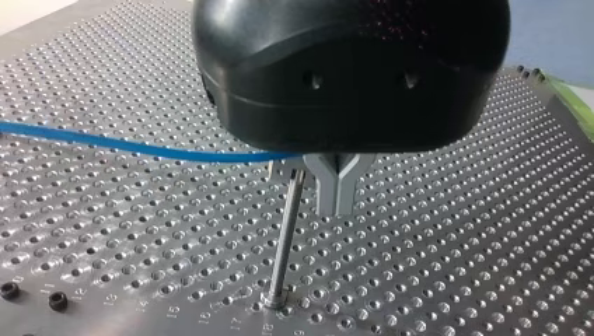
**Let me know whether the thin post seen at x=283, y=245 is farther from the camera than 60 centimetres. Write 1 for yes and 0 for no.**
0

**Between the spot at x=548, y=240 and the spot at x=199, y=258, which is nearer the lens? Tell me briefly.**
Closer: the spot at x=199, y=258

**how far is it the spot at x=212, y=184 to the thin post seen at x=283, y=245
Tell me briefly.**
Best guess: 14.4 centimetres.

